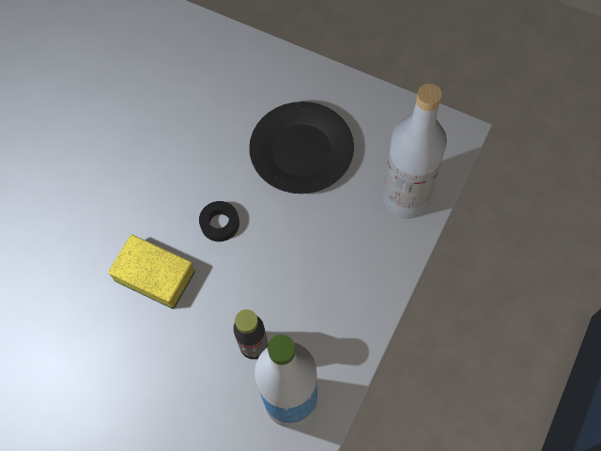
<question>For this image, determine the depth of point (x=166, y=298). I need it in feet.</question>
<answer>3.8</answer>
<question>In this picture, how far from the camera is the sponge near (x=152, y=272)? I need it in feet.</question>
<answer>3.9</answer>
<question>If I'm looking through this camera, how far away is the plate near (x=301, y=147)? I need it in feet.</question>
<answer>4.3</answer>
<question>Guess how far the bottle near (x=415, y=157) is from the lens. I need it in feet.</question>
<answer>3.5</answer>
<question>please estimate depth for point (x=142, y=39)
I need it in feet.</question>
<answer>4.6</answer>
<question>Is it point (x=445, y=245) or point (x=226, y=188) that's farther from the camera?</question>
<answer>point (x=445, y=245)</answer>
